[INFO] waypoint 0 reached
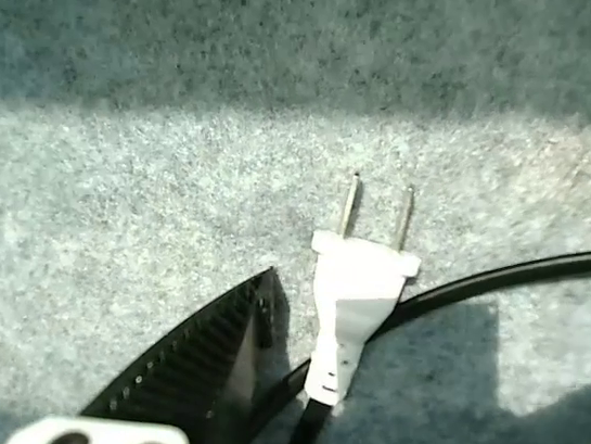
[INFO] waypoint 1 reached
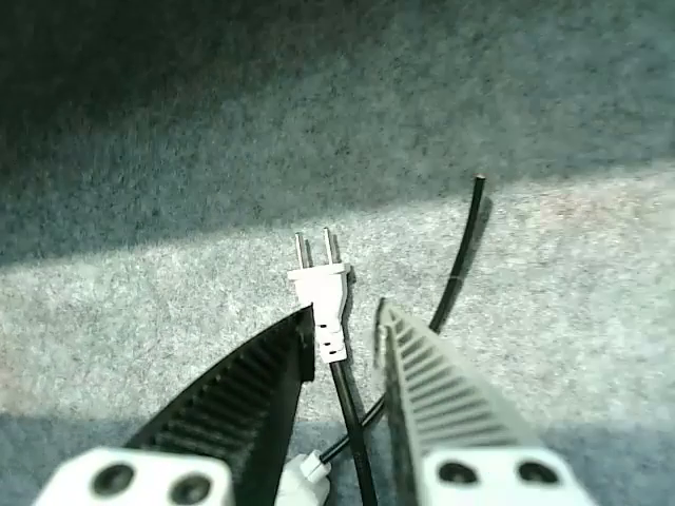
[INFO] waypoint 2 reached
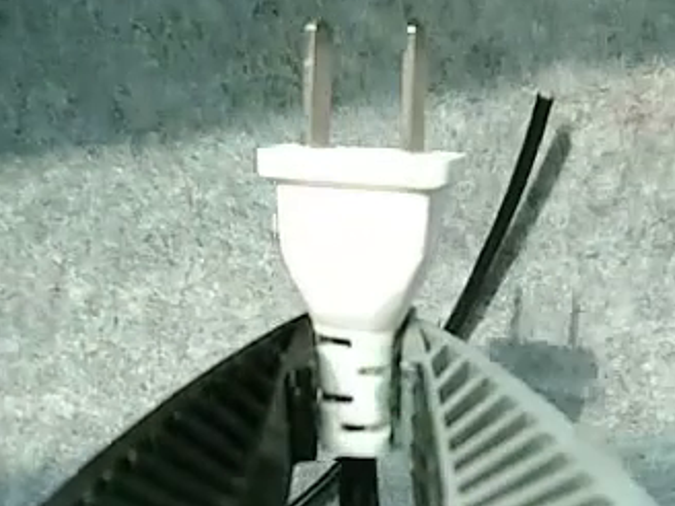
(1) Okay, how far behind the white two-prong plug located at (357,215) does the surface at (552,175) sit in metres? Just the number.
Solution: 0.078
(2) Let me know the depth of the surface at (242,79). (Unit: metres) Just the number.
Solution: 0.222
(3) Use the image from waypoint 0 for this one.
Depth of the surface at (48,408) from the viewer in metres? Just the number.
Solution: 0.135
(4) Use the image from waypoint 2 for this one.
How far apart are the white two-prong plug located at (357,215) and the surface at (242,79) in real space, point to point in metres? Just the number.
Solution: 0.107
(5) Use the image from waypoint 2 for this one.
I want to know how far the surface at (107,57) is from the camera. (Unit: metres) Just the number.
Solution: 0.231
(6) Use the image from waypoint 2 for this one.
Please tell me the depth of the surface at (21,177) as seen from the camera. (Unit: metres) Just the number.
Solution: 0.239
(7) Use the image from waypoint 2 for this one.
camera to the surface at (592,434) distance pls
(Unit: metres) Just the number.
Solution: 0.203
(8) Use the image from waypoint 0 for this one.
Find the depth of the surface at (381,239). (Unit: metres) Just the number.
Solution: 0.116
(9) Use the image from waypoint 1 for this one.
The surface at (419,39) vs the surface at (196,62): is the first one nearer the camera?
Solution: yes
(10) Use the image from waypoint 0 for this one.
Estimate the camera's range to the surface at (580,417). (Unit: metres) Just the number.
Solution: 0.115
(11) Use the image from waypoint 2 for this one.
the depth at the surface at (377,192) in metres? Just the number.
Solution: 0.123
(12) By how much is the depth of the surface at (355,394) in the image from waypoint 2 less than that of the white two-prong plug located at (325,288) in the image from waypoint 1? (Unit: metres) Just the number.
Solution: 0.063
